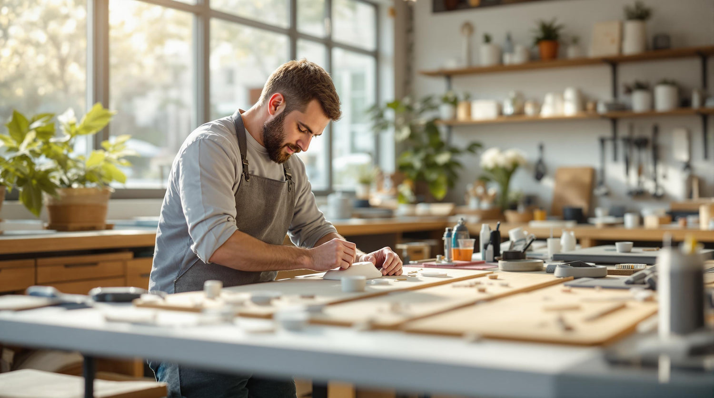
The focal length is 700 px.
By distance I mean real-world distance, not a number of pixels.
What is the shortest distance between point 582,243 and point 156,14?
3072 mm

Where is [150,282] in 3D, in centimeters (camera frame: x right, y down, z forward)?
(-61, 24, 206)

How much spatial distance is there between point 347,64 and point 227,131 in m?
4.27

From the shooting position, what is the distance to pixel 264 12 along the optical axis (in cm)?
529

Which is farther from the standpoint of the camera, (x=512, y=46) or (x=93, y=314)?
(x=512, y=46)

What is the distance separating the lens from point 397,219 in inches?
197

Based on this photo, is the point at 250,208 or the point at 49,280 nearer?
the point at 250,208

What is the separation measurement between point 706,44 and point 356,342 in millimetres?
4953

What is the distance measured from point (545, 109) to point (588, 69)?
1.53 feet

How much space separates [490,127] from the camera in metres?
6.09

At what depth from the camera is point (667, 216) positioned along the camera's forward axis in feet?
15.7

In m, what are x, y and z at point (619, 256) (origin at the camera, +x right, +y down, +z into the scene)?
(0.91, 0.20, 2.44)

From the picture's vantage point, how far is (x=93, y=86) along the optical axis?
3.92m

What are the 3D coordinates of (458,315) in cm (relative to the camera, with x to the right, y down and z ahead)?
(19, 21, 130)

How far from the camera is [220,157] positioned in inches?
76.2

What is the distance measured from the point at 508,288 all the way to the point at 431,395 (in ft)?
2.26

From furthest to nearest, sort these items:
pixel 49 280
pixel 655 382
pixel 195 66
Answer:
pixel 195 66, pixel 49 280, pixel 655 382

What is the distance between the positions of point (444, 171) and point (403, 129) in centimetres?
53

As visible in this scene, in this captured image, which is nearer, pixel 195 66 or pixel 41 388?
pixel 41 388

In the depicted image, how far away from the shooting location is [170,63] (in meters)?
4.48

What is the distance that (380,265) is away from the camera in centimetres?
214

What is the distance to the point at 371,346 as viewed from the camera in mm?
1040

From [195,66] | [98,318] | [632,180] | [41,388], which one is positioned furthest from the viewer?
[632,180]
